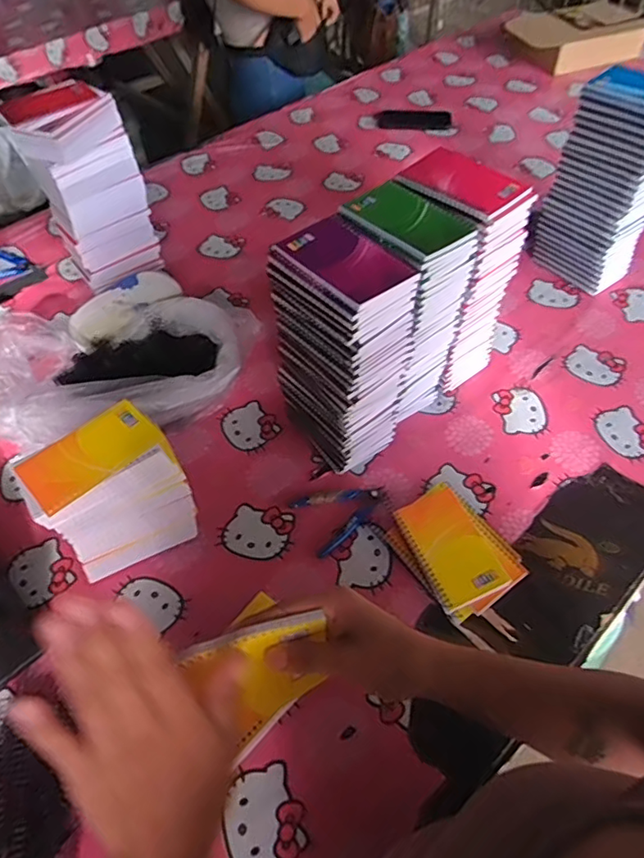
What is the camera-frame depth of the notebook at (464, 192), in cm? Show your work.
Opposite edges: (424, 157), (529, 209)
True span parallel to the image plane ≈ 13.3 cm
Apparent span = sqrt((529 - 424)^2 + (209 - 157)^2) = 117 px
Focal length ≈ 560 px
Depth = focal length * true span / apparent span = 560 * 13.3 / 117 = 63.7 cm
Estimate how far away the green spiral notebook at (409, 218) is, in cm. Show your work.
Opposite edges: (358, 198), (474, 257)
True span parallel to the image plane ≈ 13.8 cm
Apparent span = sqrt((474 - 358)^2 + (257 - 198)^2) = 130 px
Depth = focal length * true span / apparent span = 560 * 13.8 / 130 = 59.4 cm
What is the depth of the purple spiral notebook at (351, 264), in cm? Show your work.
Opposite edges: (292, 236), (407, 293)
True span parallel to the image plane ≈ 12.7 cm
Apparent span = sqrt((407 - 292)^2 + (293 - 236)^2) = 128 px
Depth = focal length * true span / apparent span = 560 * 12.7 / 128 = 55.6 cm
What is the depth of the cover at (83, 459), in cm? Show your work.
Opposite edges: (20, 489), (160, 429)
True span parallel to the image plane ≈ 15.2 cm
Apparent span = sqrt((160 - 20)^2 + (489 - 429)^2) = 152 px
Depth = focal length * true span / apparent span = 560 * 15.2 / 152 = 56.0 cm
